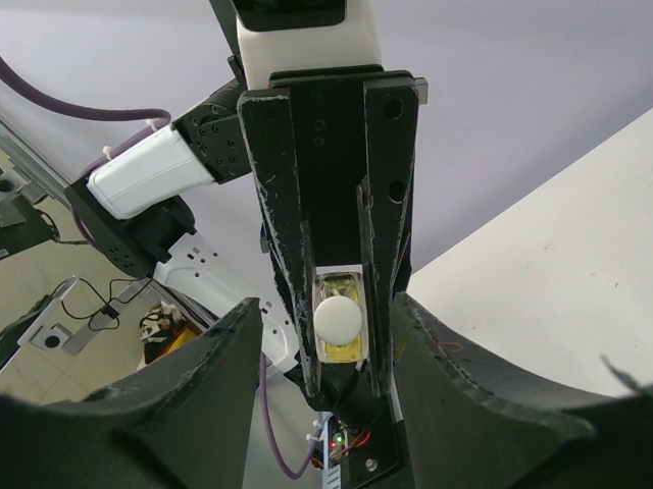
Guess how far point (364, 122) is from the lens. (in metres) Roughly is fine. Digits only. 0.18
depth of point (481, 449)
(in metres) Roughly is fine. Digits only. 0.06
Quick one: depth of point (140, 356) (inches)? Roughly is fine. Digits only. 132
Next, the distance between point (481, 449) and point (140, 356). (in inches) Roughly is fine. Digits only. 145
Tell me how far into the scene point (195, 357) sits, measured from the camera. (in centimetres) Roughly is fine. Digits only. 9
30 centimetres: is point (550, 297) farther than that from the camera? yes
